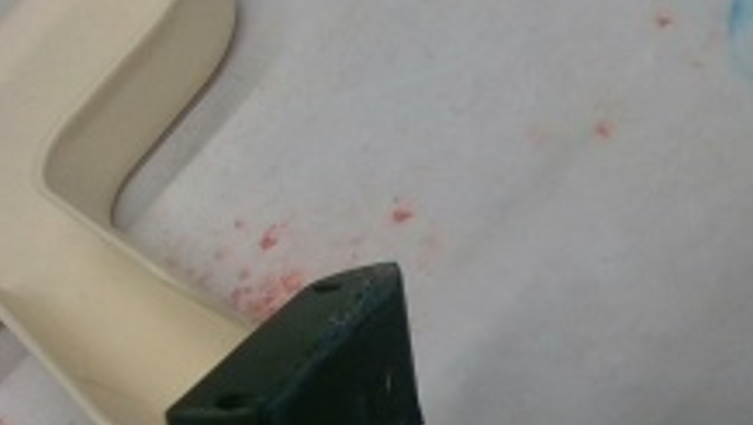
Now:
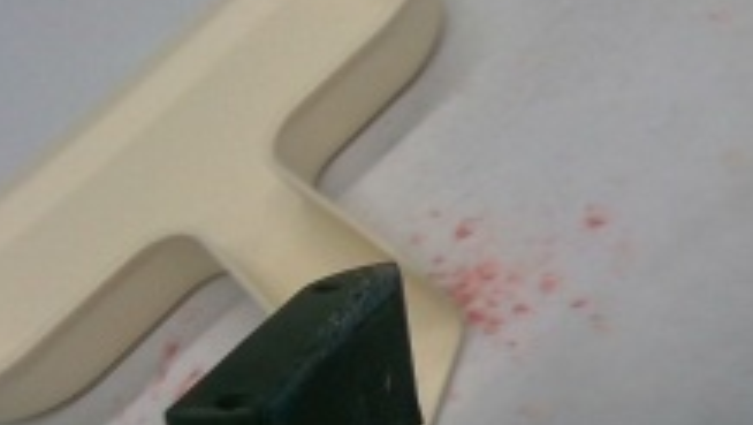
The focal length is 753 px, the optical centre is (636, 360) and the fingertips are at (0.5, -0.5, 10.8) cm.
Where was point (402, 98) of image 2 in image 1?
[203, 99]
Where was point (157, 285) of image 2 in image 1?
out of view
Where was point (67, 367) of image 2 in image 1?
out of view
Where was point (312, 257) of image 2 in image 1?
[92, 295]
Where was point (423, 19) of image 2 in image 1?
[214, 8]
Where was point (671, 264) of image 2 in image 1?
[479, 253]
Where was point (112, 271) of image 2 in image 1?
out of view
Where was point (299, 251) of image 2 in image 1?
[77, 288]
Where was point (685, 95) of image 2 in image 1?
[490, 67]
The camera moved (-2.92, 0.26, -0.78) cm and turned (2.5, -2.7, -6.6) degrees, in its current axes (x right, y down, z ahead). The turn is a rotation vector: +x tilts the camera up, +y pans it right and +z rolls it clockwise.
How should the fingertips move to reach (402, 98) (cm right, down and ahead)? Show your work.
Same point in image 1: (203, 99)
Lens distortion: small
Corrected for the turn = (203, 99) rotated by (-2.5, 2.7, 6.6) degrees = (284, 97)
Shift in x = 284 - 402 = -118 px
Pixels from centre = 284 - 636 = -352 px
Depth = (focal length * move right - pixels from centre * move ahead) / shift = (753 * (-2.92) - (-352) * (-0.78)) / (-118) = (-2198.76 - 274.56) / (-118) = -2473.32 / (-118) = 21.0 cm
Right of the camera = (x - centre x) * depth / focal length = (402 - 636) * 21.0 / 753 = -6.5 cm
Down from the camera = (y - centre y) * depth / focal length = (98 - 360) * 21.0 / 753 = -7.3 cm
From the fingertips = (right, down, depth) - fingertips = (-6.5, -7.3, 21.0) - (0.5, -0.5, 10.8) = (-7.0, -6.8, 10.2) cm
Between the fingers? no
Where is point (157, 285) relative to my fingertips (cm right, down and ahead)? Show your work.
Same point in image 1: out of view, so can't triangulate
Depth ~ 17.9 cm
Right of the camera = (x - centre x) * depth / focal length = (157 - 636) * 17.9 / 753 = -11.4 cm
Down from the camera = (y - centre y) * depth / focal length = (285 - 360) * 17.9 / 753 = -1.8 cm
From the fingertips = (right, down, depth) - fingertips = (-11.4, -1.8, 17.9) - (0.5, -0.5, 10.8) = (-11.9, -1.3, 7.1) cm
Between the fingers? no
